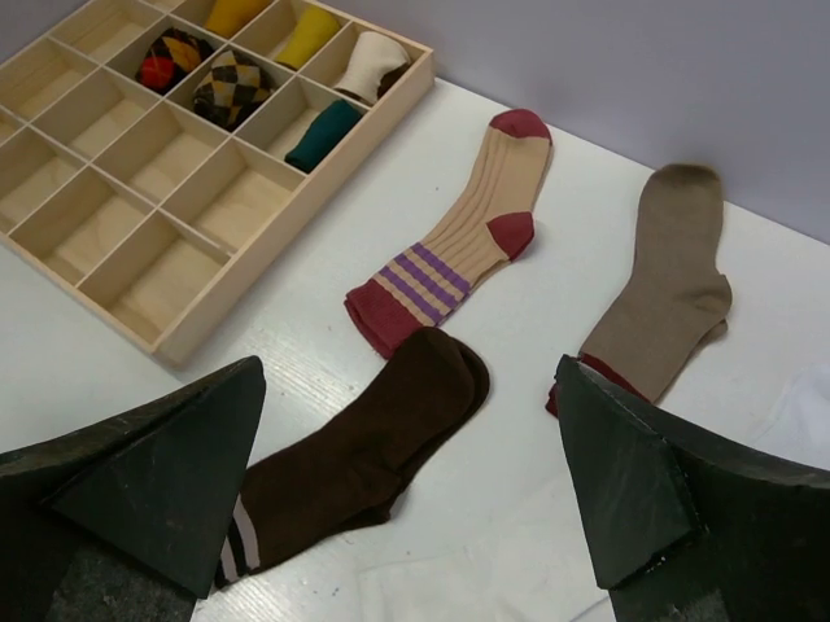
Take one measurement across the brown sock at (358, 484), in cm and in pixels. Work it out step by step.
Actual span: about 9.4 cm
Edges: (317, 433), (387, 519)
Apparent span = sqrt((387 - 317)^2 + (519 - 433)^2) = 111 px
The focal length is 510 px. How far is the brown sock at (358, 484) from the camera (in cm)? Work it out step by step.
Depth = focal length * actual span / apparent span = 510 * 9.4 / 111 = 43.2 cm
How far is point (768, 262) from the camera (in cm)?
49.6
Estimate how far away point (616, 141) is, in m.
0.552
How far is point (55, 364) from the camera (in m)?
0.491
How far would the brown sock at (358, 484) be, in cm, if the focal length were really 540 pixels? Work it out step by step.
Depth = focal length * actual span / apparent span = 540 * 9.4 / 111 = 45.7 cm
